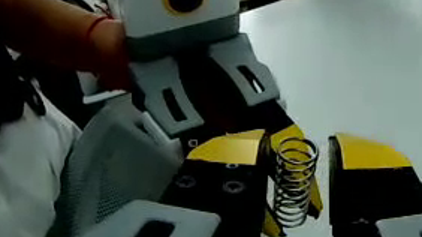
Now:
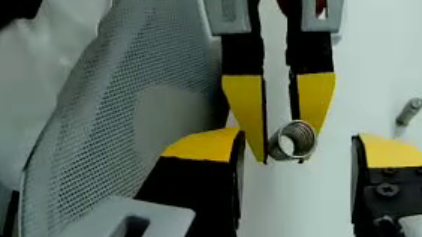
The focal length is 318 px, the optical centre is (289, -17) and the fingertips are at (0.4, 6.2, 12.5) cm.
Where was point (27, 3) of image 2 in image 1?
out of view
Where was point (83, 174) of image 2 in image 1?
out of view
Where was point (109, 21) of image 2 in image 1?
[64, 204]
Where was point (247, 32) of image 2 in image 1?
[201, 124]
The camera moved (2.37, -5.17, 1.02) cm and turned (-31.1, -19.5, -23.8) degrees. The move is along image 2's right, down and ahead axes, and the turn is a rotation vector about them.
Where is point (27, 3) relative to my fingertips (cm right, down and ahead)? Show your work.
In image 1: out of view, so can't triangulate
Depth by eye ≈ 14.8 cm
Right of the camera ≈ -16.3 cm
Down from the camera ≈ 1.2 cm
Offset = (right, down, depth) − fingertips = (-16.3, 1.2, 14.8) − (0.4, 6.2, 12.5) = (-16.7, -5.0, 2.3) cm
If I closed now, would that point be between the fingertips? no
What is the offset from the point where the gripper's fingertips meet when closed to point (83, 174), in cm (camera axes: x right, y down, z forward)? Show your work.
In image 1: out of view, so can't triangulate
Depth by eye ≈ 19.5 cm
Right of the camera ≈ -17.8 cm
Down from the camera ≈ 16.5 cm
Offset = (right, down, depth) − fingertips = (-17.8, 16.5, 19.5) − (0.4, 6.2, 12.5) = (-18.2, 10.3, 7.0) cm
If I closed now, would that point be between the fingertips? no
